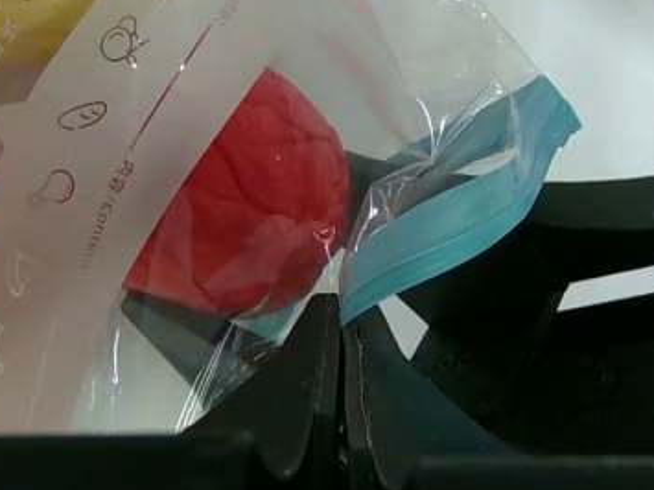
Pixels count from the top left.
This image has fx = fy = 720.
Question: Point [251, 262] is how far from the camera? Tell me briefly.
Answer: It's about 16.0 cm away.

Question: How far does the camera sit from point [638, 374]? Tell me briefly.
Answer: About 15.4 cm from the camera.

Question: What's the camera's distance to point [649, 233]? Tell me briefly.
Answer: Depth: 16.4 cm.

